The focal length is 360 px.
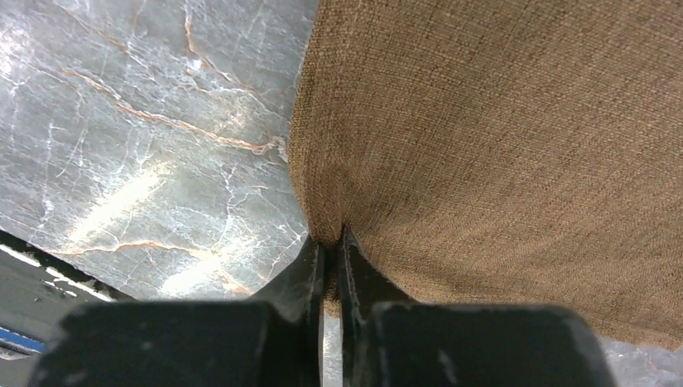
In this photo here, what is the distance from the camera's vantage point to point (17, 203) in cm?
13.0

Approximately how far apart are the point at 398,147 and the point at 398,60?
3.0cm

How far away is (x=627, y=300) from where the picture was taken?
0.19 meters

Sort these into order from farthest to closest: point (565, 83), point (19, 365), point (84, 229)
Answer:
point (19, 365) > point (84, 229) > point (565, 83)

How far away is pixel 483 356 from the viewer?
31 mm

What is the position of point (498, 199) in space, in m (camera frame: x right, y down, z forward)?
(0.062, 0.002, 0.142)

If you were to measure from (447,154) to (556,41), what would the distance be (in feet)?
0.15

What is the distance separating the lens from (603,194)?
0.469 feet

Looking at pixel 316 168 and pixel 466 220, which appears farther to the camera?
pixel 466 220

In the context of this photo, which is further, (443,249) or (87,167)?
(443,249)

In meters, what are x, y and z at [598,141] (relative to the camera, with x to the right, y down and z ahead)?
(0.092, -0.019, 0.128)

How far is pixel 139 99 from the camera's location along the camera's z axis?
10.9cm

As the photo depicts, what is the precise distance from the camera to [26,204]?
13.0 centimetres

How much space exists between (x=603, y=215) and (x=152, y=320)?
174mm

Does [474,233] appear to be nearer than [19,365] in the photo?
Yes

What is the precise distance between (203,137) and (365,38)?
0.06m

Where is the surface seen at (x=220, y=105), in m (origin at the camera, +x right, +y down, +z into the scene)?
(-0.038, -0.028, 0.112)

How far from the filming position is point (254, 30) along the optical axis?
9.9 centimetres

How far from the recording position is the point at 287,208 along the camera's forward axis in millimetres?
141

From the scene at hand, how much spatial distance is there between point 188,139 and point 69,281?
99mm

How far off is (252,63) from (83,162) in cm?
7.1

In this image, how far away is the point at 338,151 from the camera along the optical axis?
0.12 metres

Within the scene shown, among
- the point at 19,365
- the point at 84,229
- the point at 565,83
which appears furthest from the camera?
the point at 19,365
